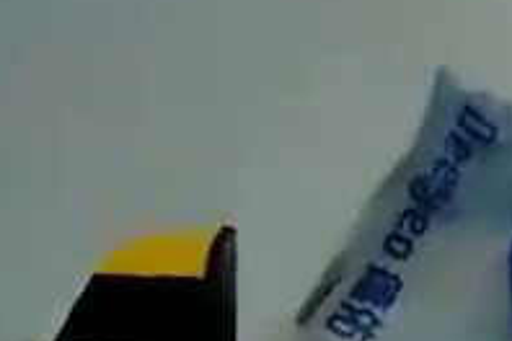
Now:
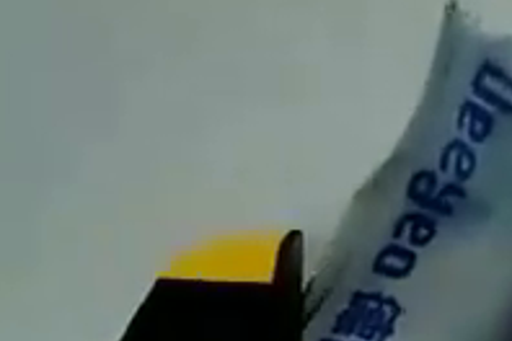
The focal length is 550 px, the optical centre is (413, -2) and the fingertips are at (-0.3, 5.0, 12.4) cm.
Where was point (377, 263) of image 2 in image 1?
[385, 245]
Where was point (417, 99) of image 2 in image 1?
[417, 126]
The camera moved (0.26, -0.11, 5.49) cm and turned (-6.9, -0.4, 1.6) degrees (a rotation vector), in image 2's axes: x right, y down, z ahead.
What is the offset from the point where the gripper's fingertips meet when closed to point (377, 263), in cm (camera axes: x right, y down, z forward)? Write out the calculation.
In image 1: (385, 245)
Lens distortion: large, but it has little effect on this depth
With the camera's turn undone = (385, 245) rotated by (6.9, 0.4, -1.6) degrees = (396, 170)
Shift in y = 170 - 263 = -93 px
Pixels from centre = 170 - (-2) = 172 px
Depth = (focal length * move down - pixels from centre * move ahead) / shift = (550 * (-0.11) - 172 * 5.49) / (-93) = (-60.5 - 944.28) / (-93) = -1004.78 / (-93) = 10.8 cm
Right of the camera ≈ -0.8 cm
Down from the camera ≈ 5.7 cm
Offset = (right, down, depth) - fingertips = (-0.8, 5.7, 10.8) - (-0.3, 5.0, 12.4) = (-0.5, 0.7, -1.6) cm
Between the fingers? yes
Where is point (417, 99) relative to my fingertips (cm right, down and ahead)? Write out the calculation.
In image 1: (417, 126)
Lens distortion: too large to triangulate
Depth ≈ 15.2 cm
Right of the camera = (x - centre x) * depth / focal length = (417 - 413) * 15.2 / 550 = 0.1 cm
Down from the camera = (y - centre y) * depth / focal length = (99 - (-2)) * 15.2 / 550 = 2.8 cm
Offset = (right, down, depth) - fingertips = (0.1, 2.8, 15.2) - (-0.3, 5.0, 12.4) = (0.4, -2.2, 2.8) cm
Between the fingers? no
